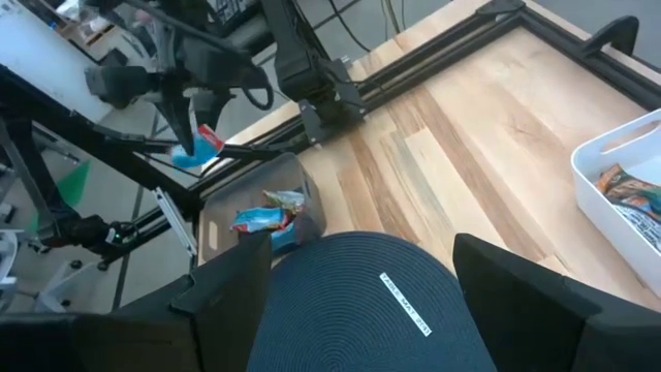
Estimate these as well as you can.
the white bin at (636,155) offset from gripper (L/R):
Right: 32.1cm
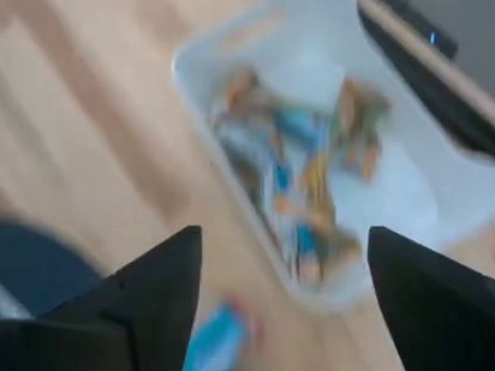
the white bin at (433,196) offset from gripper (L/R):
Right: 12.9cm
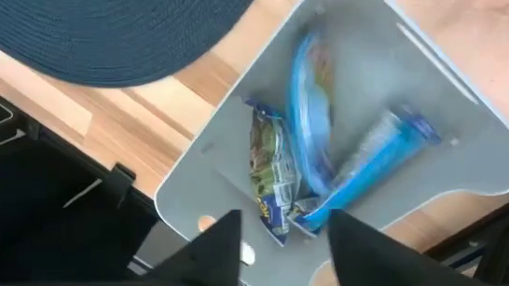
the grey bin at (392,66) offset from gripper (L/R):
Right: 8.3cm
